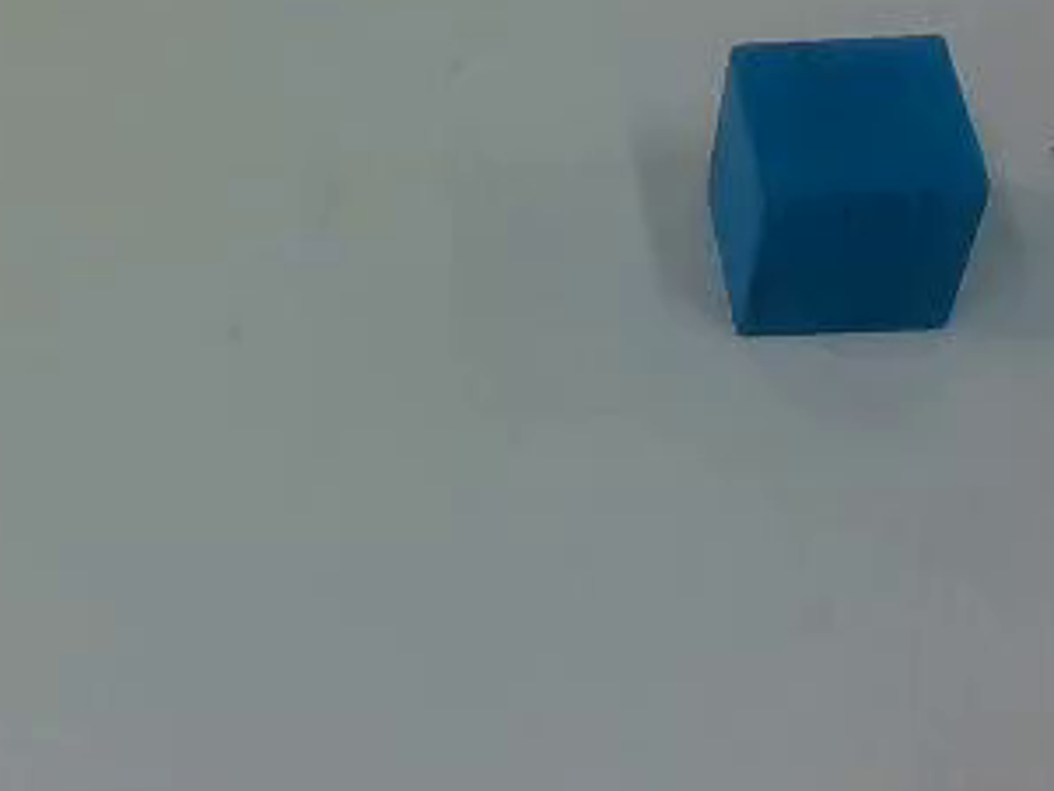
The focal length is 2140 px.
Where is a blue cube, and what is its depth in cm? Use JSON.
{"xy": [845, 159], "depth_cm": 47.6}
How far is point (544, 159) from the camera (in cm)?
54.8
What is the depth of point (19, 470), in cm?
48.8
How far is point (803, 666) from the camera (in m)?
0.45
